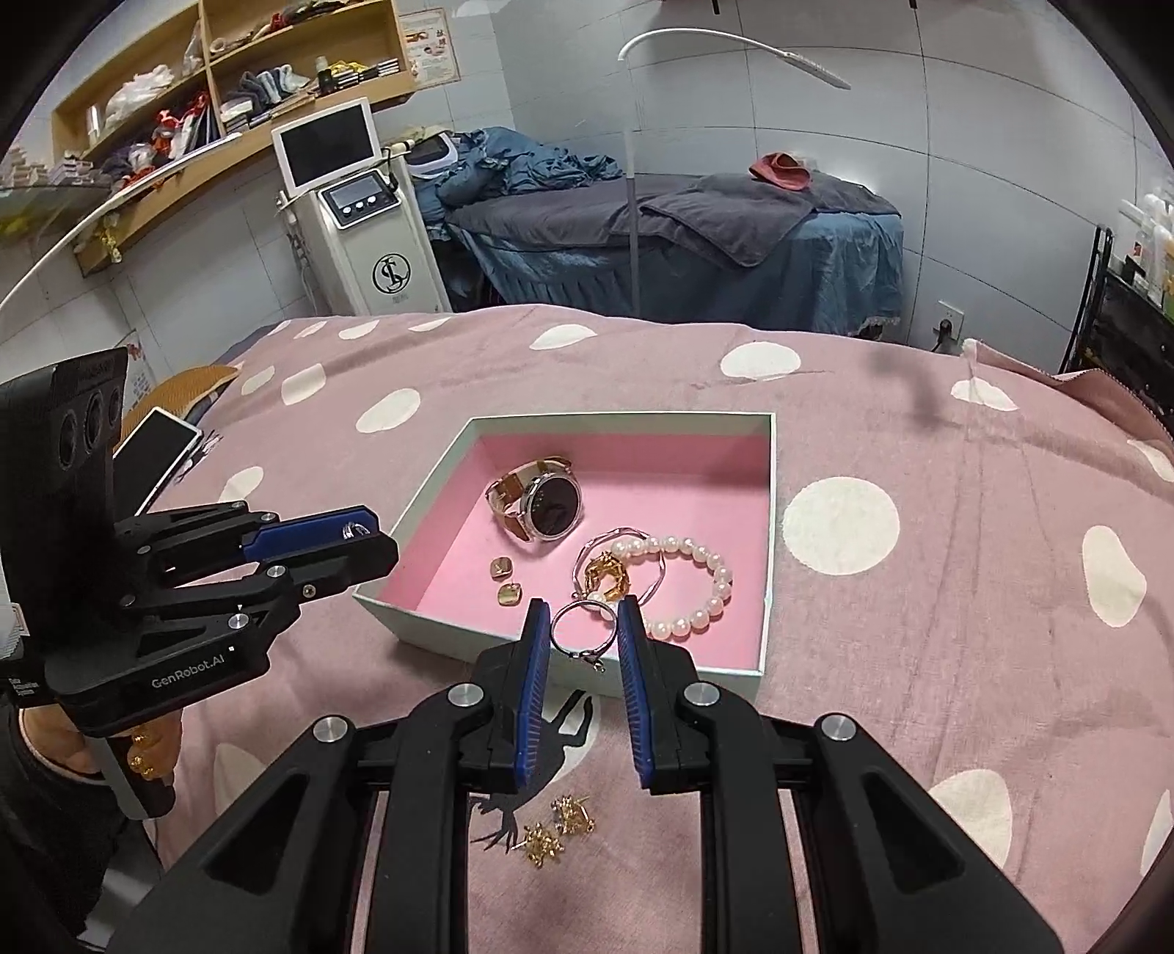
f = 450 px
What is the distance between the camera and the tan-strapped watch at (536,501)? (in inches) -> 9.8 in
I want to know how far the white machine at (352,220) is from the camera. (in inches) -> 41.1 in
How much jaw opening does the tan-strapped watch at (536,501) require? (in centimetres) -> 5.1 cm
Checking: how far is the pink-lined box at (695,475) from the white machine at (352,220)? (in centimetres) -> 136.4 cm
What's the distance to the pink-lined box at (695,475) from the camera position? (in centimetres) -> 27.5 cm
